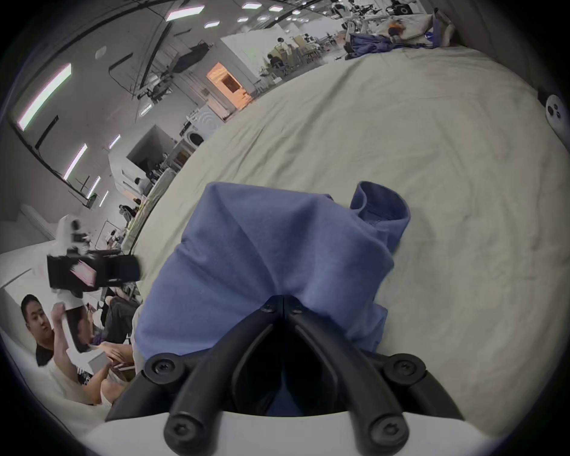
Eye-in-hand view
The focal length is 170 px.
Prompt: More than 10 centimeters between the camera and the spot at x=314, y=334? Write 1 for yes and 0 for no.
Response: 0

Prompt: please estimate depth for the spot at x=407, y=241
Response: 8.7 centimeters

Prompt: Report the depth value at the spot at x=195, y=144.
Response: 288.7 centimeters

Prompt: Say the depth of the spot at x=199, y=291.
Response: 12.3 centimeters

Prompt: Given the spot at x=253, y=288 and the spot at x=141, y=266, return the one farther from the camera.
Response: The spot at x=141, y=266

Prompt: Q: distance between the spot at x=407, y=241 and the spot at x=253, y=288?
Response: 10.7 centimeters

